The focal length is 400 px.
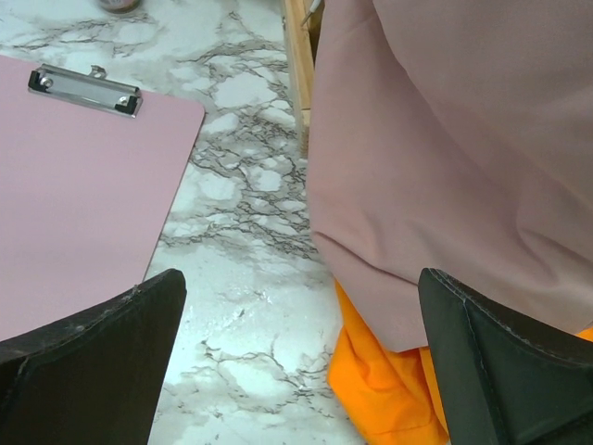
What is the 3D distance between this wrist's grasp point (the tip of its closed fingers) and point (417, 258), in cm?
11.2

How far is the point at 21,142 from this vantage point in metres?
0.361

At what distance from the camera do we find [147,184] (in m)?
0.352

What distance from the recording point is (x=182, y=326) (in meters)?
0.314

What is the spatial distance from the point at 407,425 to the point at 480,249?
145mm

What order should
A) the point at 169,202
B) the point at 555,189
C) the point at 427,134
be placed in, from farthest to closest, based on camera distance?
the point at 169,202, the point at 427,134, the point at 555,189

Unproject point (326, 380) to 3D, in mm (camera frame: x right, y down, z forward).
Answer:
(23, 121, 303)

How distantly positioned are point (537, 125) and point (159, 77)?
35.7 cm

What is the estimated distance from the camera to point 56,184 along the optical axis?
1.144ft

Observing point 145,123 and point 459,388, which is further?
point 145,123

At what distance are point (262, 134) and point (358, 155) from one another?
0.435 feet

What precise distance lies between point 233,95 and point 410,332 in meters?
0.269

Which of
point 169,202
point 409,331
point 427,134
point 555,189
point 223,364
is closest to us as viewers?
point 555,189

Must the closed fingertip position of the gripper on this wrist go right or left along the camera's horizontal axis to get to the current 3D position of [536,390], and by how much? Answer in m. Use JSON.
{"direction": "right", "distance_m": 0.040}

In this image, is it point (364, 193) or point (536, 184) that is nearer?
point (536, 184)

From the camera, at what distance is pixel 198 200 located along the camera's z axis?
1.146 feet

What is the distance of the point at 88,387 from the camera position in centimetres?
8.8

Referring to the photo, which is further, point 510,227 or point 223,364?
point 223,364

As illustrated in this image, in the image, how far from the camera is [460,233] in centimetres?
21.2

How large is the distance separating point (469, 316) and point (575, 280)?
10.3 cm

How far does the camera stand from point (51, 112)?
0.372 m

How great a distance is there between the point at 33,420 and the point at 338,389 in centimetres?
24.1

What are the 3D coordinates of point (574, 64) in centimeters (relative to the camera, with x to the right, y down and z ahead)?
(7.2, -4.1, 9.8)

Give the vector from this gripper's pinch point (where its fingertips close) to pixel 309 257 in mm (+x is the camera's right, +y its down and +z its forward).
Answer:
(9, 9, 187)

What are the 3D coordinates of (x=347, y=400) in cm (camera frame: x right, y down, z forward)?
(3.7, 12.6, 28.1)

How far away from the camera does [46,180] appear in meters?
0.350

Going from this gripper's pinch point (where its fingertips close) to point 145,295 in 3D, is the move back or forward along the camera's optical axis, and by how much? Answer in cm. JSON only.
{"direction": "back", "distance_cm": 3.2}
